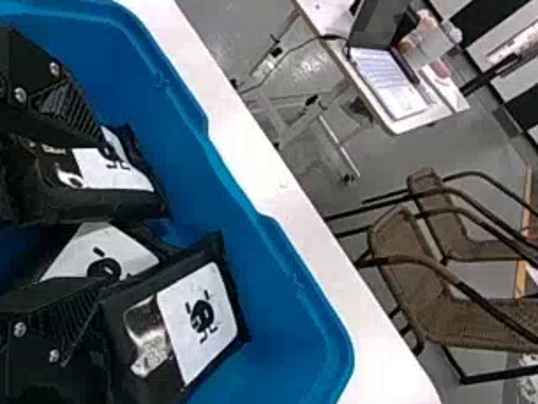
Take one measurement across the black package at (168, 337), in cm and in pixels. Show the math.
Real size ≈ 7.6 cm
Edge pixels: (136, 276), (194, 387)
Size in the image = √((194 - 136)² + (387 - 276)²) = 125 px
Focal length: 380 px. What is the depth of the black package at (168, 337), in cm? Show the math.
Distance = focal length · real size / size in the image = 380 · 7.6 / 125 = 23.1 cm
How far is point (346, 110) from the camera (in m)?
1.425
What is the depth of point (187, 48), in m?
0.467
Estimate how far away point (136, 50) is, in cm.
29.2
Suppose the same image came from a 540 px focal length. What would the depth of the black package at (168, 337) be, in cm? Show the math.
Distance = focal length · real size / size in the image = 540 · 7.6 / 125 = 32.8 cm
